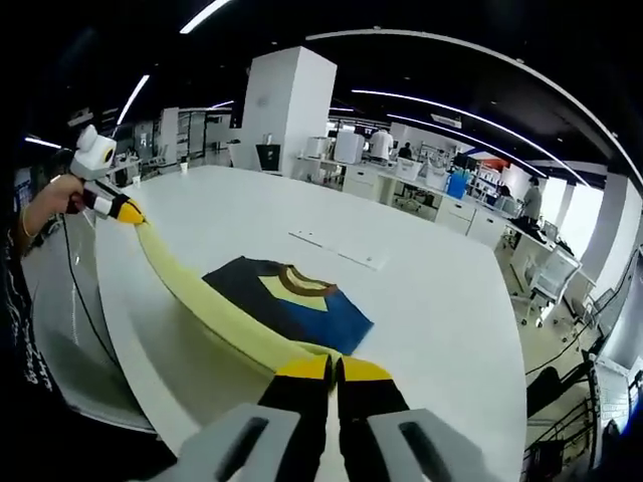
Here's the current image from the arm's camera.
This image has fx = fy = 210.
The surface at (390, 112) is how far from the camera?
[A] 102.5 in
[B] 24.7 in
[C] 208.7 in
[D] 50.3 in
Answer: [C]
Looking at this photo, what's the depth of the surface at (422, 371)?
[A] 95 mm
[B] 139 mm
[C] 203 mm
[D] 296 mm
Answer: [D]
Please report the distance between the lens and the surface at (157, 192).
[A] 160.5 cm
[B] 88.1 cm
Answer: [B]
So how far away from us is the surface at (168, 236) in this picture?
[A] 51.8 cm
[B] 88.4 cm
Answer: [A]
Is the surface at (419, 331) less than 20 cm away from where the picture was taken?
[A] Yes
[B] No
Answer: [B]
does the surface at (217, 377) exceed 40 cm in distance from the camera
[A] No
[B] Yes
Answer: [A]
